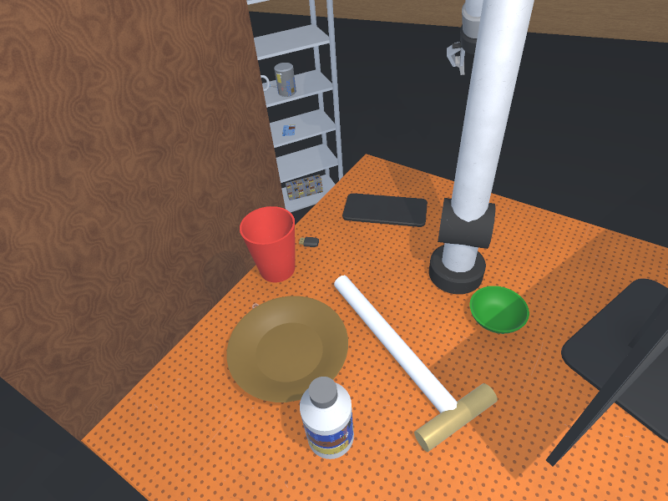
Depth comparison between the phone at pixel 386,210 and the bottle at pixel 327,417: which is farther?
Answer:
It would be the phone.
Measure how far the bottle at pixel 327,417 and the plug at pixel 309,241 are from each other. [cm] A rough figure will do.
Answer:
Around 36 cm.
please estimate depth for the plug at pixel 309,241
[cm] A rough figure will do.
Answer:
78 cm or so.
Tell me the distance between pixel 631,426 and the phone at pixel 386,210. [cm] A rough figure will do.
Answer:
They're about 48 cm apart.
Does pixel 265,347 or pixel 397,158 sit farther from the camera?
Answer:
Pixel 397,158 is farther.
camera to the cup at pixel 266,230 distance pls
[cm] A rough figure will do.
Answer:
It's roughly 74 cm from the lens.
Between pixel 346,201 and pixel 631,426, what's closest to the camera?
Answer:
Pixel 631,426 is nearer the lens.
